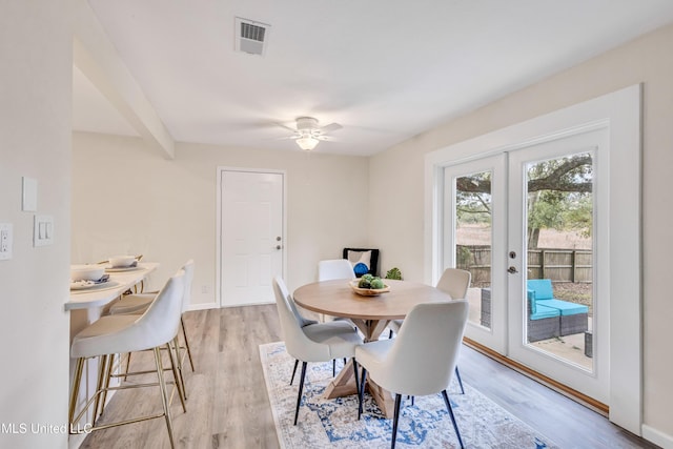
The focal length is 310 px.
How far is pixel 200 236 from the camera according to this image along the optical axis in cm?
430

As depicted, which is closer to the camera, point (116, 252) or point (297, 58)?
point (297, 58)

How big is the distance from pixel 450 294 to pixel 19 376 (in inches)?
94.5

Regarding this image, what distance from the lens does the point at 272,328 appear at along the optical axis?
3594 millimetres

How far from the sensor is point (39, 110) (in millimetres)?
1154

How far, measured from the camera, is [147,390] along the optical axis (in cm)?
226

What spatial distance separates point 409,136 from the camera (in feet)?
12.9

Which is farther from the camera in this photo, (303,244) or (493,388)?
(303,244)

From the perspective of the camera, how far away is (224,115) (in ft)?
10.4

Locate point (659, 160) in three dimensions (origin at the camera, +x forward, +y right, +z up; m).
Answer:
(1.72, 1.80, 0.36)

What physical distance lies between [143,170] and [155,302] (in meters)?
3.07

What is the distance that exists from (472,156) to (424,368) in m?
2.25

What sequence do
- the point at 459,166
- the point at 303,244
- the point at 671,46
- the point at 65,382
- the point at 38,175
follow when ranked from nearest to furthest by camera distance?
the point at 38,175 < the point at 65,382 < the point at 671,46 < the point at 459,166 < the point at 303,244

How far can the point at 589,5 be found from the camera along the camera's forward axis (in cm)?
156

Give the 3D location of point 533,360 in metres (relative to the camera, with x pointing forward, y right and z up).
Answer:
(2.53, 1.61, -1.11)

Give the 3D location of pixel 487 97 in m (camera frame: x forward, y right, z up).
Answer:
(2.69, 1.31, 1.11)

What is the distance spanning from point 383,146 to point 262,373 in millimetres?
3309

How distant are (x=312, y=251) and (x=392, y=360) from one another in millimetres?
3444

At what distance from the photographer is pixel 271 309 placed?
436 cm

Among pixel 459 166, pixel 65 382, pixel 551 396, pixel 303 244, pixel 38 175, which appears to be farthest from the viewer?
pixel 303 244

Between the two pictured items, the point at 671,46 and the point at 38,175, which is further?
the point at 671,46

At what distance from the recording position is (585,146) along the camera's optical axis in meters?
2.17

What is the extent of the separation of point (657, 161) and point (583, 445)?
1.63 m
